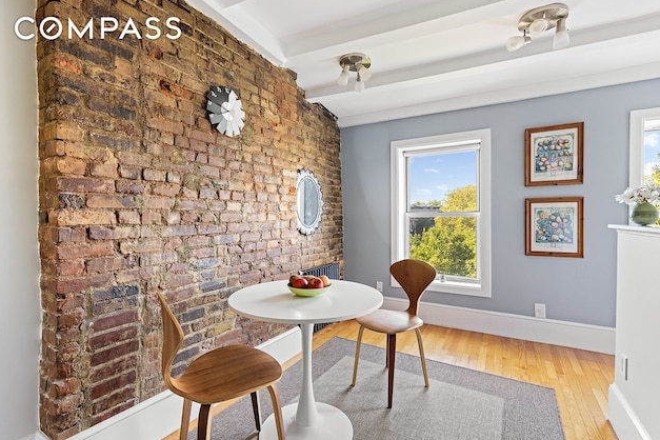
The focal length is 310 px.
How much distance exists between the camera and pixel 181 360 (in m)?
1.93

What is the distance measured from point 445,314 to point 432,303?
177 millimetres

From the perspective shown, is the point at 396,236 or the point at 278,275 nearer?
the point at 278,275

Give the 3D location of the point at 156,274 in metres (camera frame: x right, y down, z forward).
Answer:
(-0.99, 0.31, 1.79)

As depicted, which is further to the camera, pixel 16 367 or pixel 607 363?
pixel 607 363

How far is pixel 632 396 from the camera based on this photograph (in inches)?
64.7

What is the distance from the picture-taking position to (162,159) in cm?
183

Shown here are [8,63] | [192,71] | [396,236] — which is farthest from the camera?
[396,236]

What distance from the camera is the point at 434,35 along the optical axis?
2312 millimetres

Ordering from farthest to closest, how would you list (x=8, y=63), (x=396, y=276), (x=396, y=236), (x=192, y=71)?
(x=396, y=236), (x=396, y=276), (x=192, y=71), (x=8, y=63)

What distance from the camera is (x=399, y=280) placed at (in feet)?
8.15

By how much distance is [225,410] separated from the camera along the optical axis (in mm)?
2003

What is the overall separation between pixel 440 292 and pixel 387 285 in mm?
611

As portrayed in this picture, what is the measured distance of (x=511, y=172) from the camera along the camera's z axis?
3.13 m

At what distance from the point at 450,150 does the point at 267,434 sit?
3.17 m

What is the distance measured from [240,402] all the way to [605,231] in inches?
130

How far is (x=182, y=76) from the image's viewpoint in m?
1.94

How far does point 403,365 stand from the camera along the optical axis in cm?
257

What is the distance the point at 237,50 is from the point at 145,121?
984 mm

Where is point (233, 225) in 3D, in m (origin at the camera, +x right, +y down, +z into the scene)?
(-0.71, 0.04, 2.30)

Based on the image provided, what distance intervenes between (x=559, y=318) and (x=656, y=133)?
1796 mm

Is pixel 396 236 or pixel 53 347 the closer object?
pixel 53 347

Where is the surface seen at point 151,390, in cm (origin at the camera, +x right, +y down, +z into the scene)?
(-100, 95, 175)
